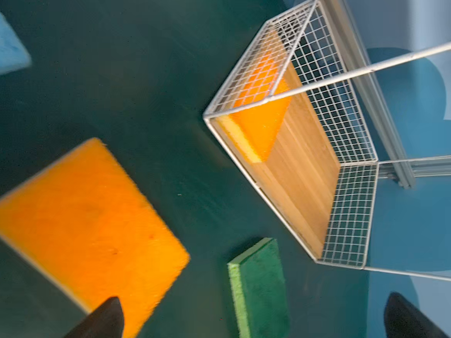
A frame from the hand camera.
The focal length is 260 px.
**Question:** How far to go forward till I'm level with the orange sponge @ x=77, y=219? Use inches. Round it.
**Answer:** 2in

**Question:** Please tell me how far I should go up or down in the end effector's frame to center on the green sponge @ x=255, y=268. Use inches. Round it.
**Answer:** 6in down

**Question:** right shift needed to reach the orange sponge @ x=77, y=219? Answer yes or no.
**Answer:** No

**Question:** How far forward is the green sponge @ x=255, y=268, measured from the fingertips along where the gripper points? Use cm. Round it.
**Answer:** 13cm

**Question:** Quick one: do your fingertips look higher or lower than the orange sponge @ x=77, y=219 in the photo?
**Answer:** Lower

